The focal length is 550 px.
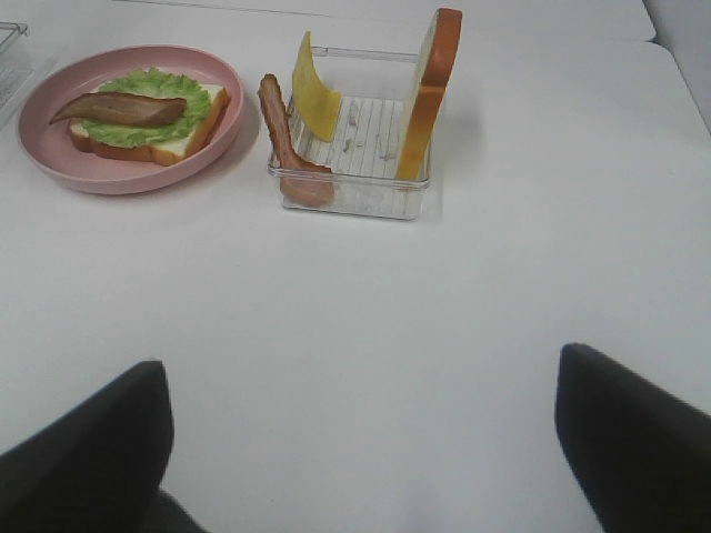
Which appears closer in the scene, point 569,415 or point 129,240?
point 569,415

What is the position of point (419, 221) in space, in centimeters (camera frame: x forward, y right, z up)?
(47.8, 5.5, 2.2)

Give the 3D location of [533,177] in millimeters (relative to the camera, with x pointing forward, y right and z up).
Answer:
(515, 164, 64)

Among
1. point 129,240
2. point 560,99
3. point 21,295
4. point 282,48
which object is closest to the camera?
point 21,295

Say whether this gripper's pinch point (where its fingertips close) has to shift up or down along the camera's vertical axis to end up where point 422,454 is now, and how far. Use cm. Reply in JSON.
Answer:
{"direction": "down", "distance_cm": 10.0}

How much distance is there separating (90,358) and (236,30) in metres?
0.439

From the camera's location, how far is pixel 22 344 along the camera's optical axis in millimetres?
398

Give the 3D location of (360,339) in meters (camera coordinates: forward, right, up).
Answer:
(0.404, 0.003, -0.067)

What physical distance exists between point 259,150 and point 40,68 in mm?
283

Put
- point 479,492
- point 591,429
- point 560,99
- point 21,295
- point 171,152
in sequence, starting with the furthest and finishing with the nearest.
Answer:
1. point 560,99
2. point 171,152
3. point 21,295
4. point 479,492
5. point 591,429

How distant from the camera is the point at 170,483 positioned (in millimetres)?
339

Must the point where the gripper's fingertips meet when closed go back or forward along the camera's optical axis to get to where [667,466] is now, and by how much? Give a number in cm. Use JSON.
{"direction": "back", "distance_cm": 3.7}

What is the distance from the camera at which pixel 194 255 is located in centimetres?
45.1

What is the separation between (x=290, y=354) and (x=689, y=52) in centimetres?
54.2

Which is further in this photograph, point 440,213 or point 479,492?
point 440,213

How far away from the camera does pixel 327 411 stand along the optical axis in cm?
36.8

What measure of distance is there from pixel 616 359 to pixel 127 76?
1.669 ft

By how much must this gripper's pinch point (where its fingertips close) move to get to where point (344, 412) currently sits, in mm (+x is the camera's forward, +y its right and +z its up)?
(248, -7, -79)

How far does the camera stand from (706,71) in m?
0.576

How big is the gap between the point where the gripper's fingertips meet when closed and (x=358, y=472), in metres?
0.248

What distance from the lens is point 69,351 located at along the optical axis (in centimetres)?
39.5

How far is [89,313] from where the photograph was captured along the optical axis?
1.362ft

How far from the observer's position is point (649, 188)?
0.507 metres

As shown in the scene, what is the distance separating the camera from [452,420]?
0.366m

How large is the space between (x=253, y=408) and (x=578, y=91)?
47.0 centimetres

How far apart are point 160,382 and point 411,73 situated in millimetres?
505

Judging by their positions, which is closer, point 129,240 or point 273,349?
point 273,349
